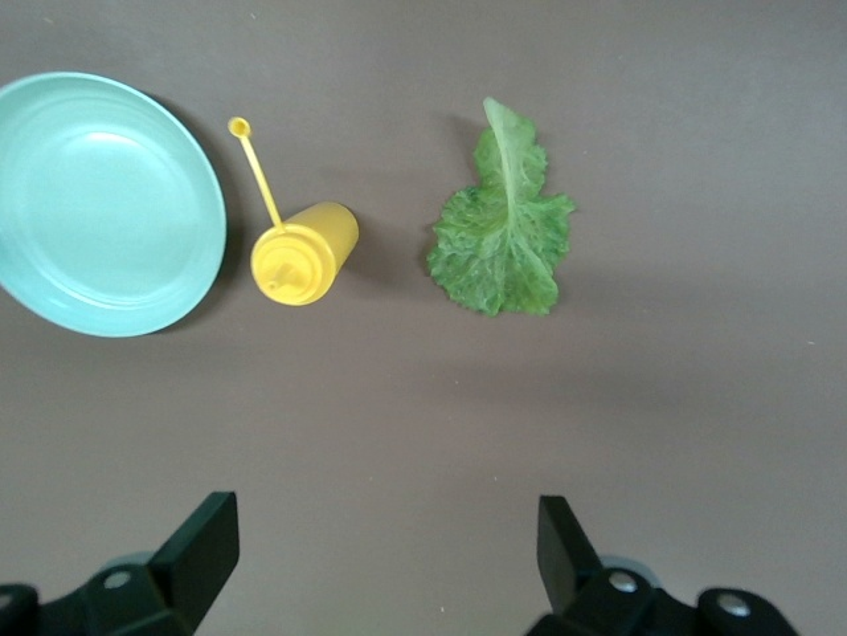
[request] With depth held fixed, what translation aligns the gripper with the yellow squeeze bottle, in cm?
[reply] 5.7 to the left, 8.0 up
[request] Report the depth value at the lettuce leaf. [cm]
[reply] 40.3
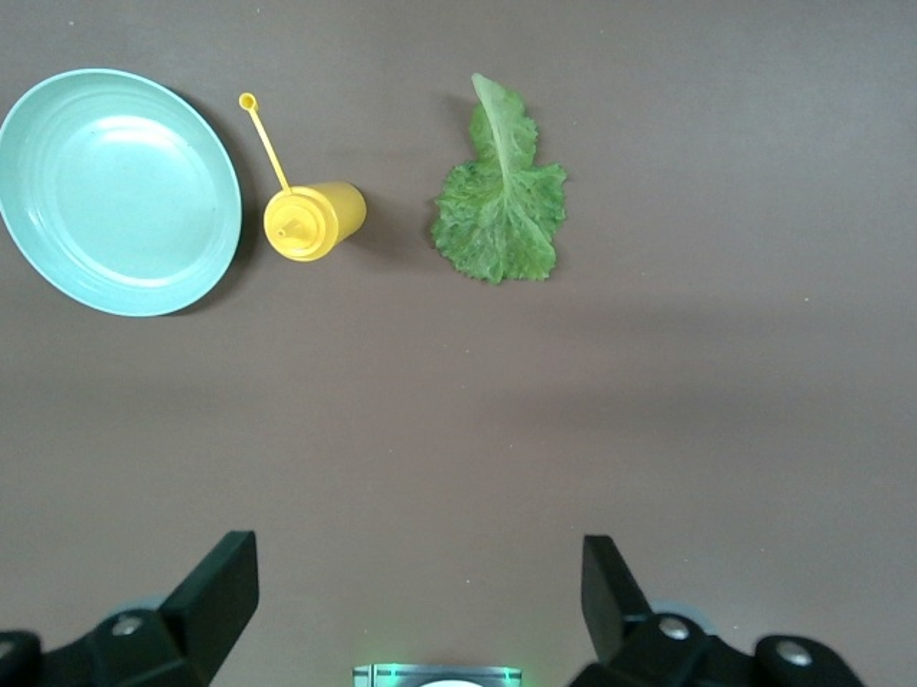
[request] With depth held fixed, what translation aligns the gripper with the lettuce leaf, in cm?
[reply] 4.7 to the right, 14.5 up
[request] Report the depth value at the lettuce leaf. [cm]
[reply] 46.4
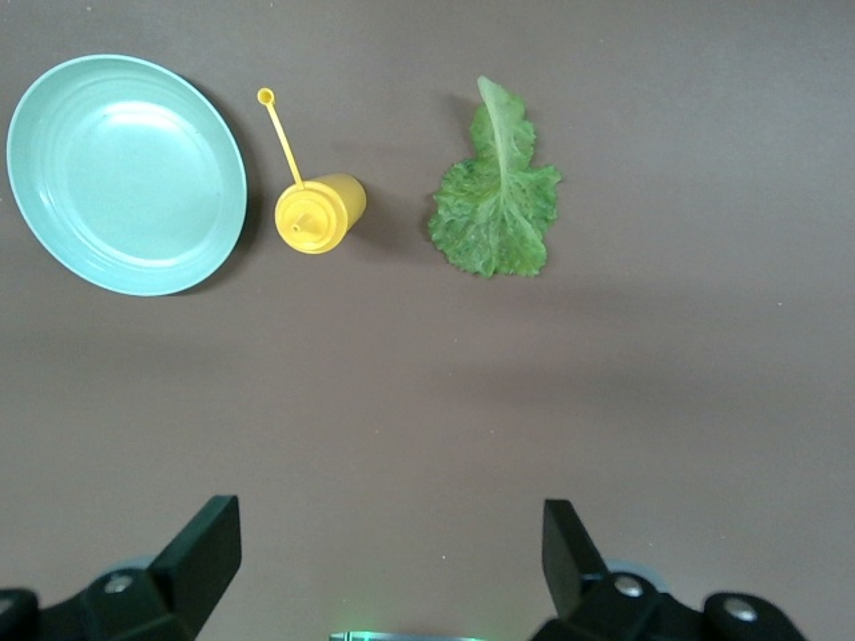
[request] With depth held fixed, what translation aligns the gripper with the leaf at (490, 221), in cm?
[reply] 6.7 to the right, 11.5 up
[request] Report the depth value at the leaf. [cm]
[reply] 46.0
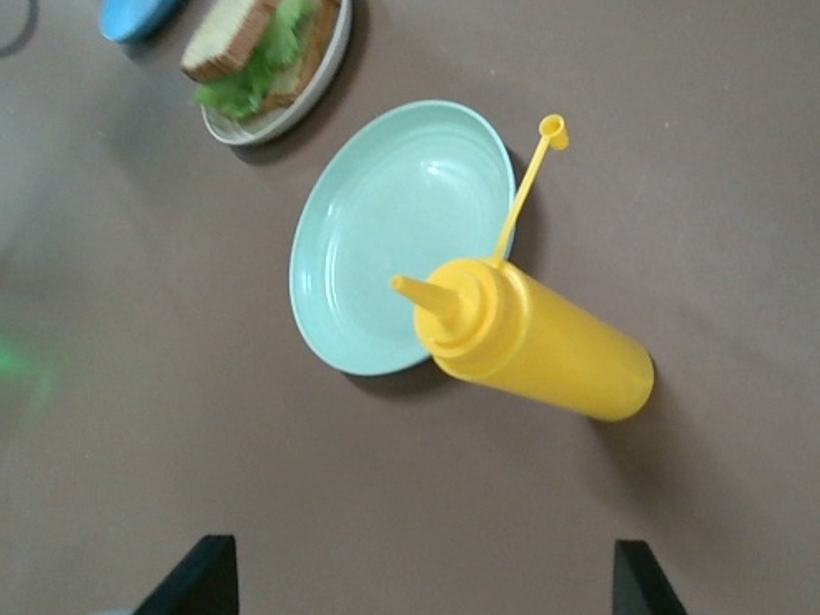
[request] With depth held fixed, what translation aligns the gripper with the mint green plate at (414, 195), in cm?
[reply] 2.8 to the left, 11.3 up
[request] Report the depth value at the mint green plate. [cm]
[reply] 46.4
